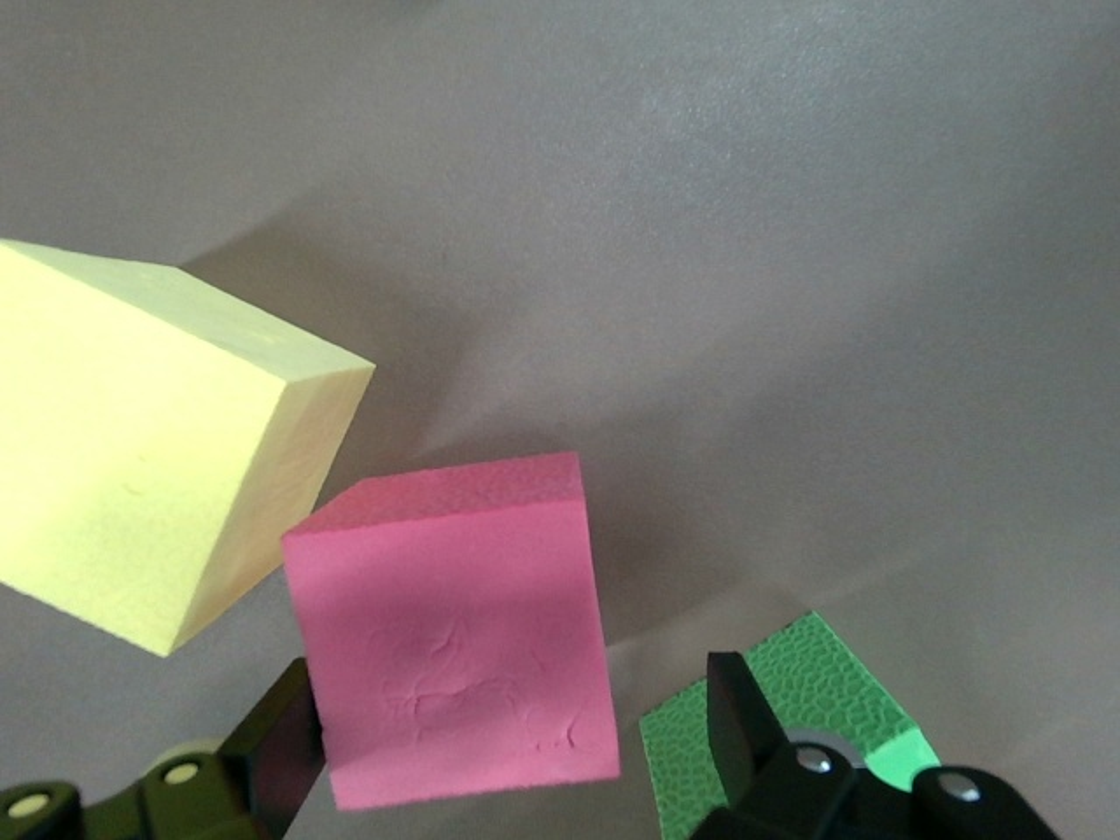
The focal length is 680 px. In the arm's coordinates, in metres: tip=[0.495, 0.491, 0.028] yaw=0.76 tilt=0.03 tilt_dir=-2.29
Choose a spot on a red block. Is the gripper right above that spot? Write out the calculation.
Red block: at (461, 634)
Going straight down, the gripper lands at: (519, 669)
Gap right in the picture ≈ -0.008 m
Gap up in the picture ≈ 0.023 m
Picture right, in the arm's axes = (cos(yaw), sin(yaw)) = (cos(0.76), sin(0.76)) = (0.725, 0.689)
Picture up, in the arm's axes = (-sin(yaw), cos(yaw)) = (-0.689, 0.725)
Move = gap right · picture right + gap up · picture up = -0.008 · (0.725, 0.689) + 0.023 · (-0.689, 0.725) = (-0.022, 0.011) m
Goal = tip + move = (0.495, 0.491) + (-0.022, 0.011) = (0.473, 0.502) m
Distance to move = √((-0.022)² + 0.011²) = 0.025 m
Lined up (within 0.02 m)? 0.025 ≥ 0.02, so no
